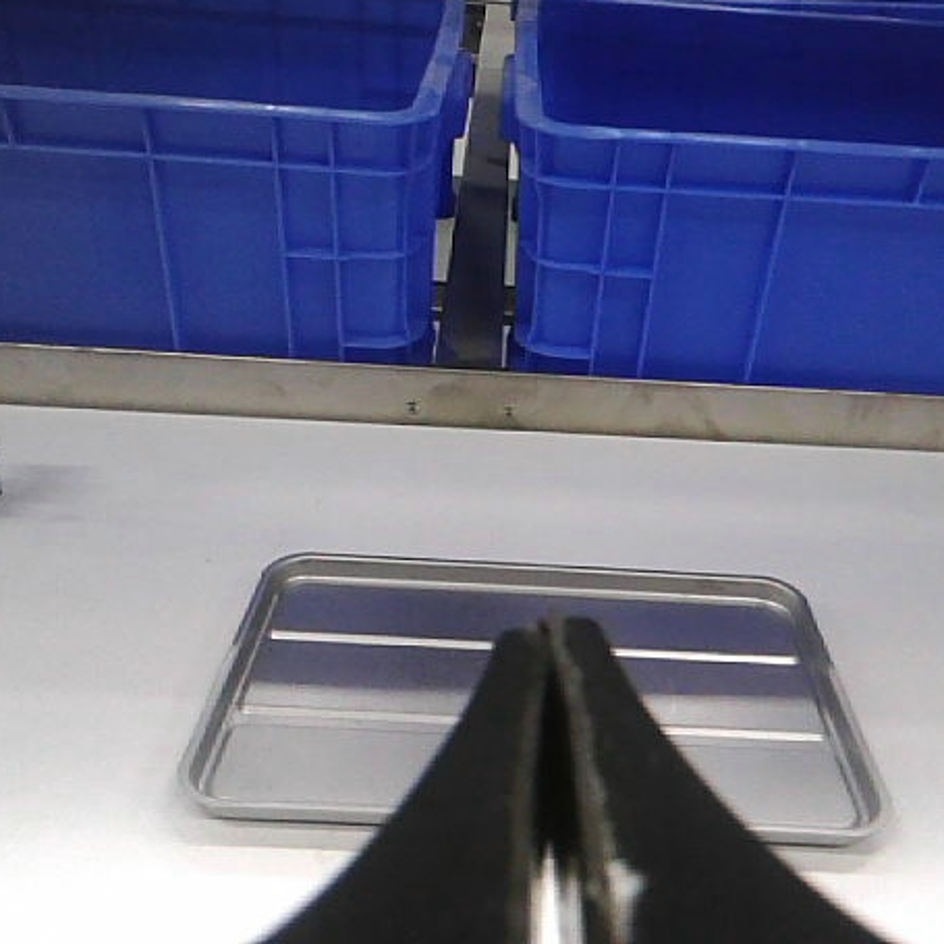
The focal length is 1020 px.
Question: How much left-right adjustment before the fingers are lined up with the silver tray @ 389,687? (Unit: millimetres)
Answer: 59 left

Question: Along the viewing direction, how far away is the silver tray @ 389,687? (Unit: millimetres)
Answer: 391

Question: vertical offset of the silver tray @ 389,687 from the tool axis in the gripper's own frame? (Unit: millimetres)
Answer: 161 down

